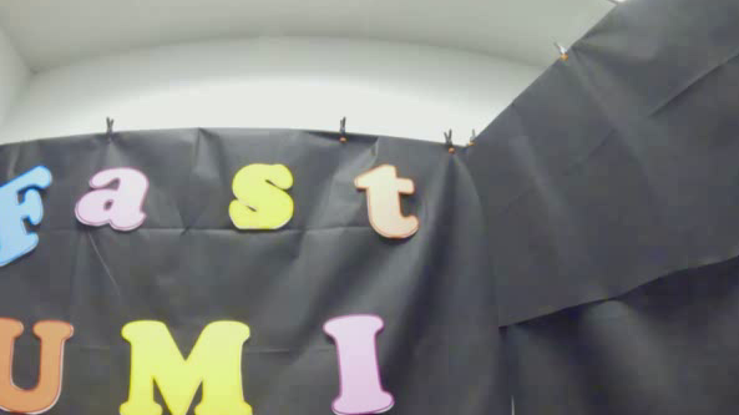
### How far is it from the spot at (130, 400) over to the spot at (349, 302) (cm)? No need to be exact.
69 centimetres

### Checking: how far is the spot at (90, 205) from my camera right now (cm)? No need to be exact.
106 centimetres

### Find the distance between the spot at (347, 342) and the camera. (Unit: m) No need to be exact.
1.04 metres

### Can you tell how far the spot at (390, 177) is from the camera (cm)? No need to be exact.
142 centimetres

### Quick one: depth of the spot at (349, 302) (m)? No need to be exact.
1.11 metres

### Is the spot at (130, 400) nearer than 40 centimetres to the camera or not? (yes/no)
No

